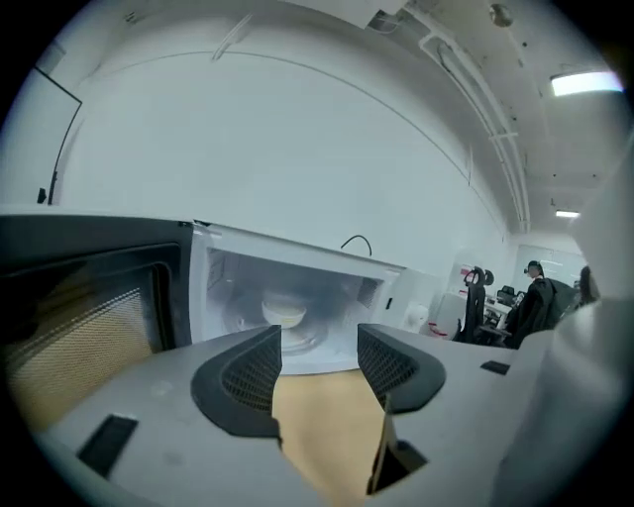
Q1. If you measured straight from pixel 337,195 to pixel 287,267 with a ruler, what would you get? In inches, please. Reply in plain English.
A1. approx 19.5 in

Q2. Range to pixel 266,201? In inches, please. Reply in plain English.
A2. Somewhere near 25.6 in.

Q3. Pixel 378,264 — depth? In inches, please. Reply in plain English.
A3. Looks like 8.7 in.

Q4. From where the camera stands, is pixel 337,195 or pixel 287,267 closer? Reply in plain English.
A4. Closer: pixel 287,267

